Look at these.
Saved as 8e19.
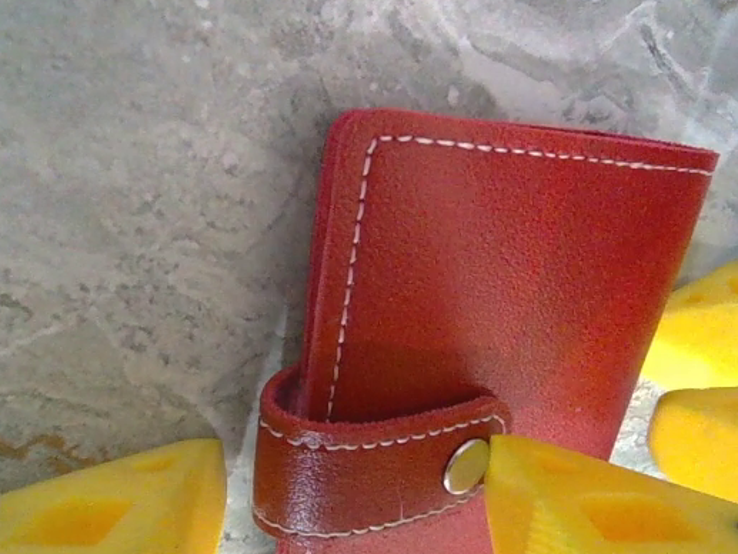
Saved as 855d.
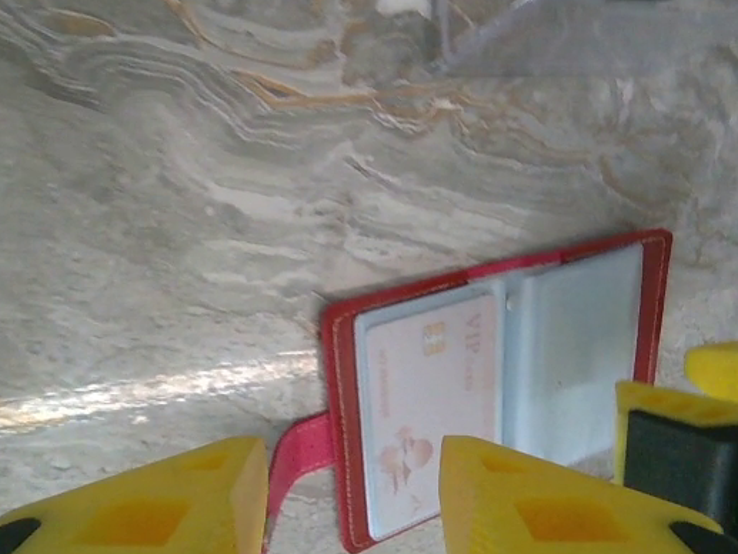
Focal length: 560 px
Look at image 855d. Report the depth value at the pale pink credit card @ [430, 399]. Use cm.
Approximately 20.9 centimeters.

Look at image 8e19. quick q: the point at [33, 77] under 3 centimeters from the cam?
No.

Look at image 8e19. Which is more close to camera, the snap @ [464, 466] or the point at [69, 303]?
The point at [69, 303].

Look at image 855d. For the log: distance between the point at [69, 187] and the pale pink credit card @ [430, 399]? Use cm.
Approximately 13.9 centimeters.

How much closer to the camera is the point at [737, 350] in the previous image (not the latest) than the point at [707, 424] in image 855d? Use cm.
4.1 centimeters.

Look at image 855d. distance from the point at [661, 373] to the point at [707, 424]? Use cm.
Approximately 11.9 centimeters.

